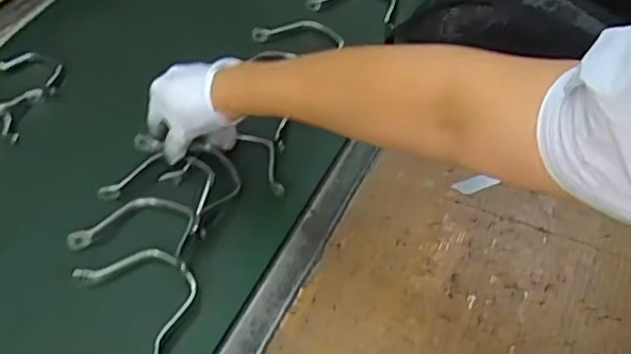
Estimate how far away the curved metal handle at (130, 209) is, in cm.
57.7
